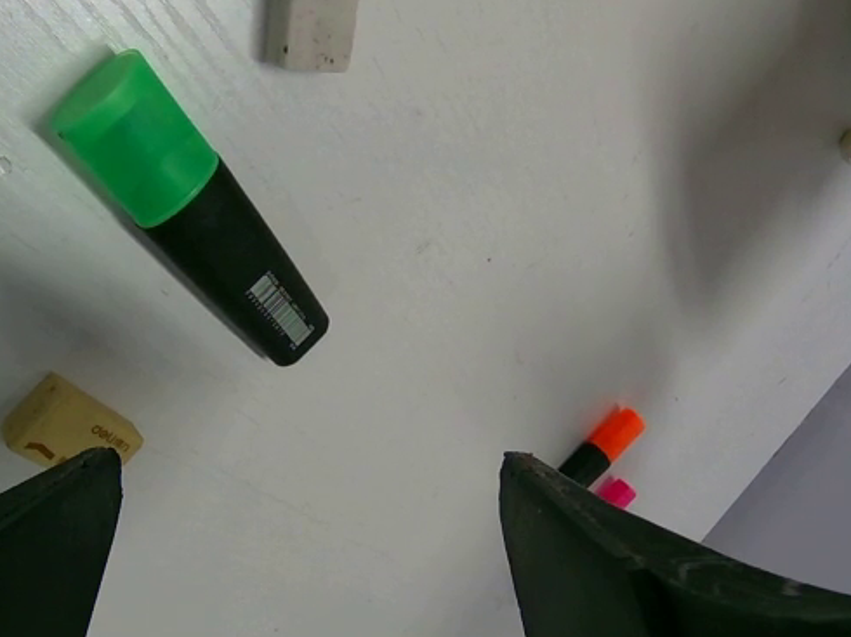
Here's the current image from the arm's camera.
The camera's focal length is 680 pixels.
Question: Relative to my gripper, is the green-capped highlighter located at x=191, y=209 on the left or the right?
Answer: Left.

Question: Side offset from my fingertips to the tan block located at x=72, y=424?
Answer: Left by 6.6 centimeters.

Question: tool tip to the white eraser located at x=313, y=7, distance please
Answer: 11.2 centimeters.

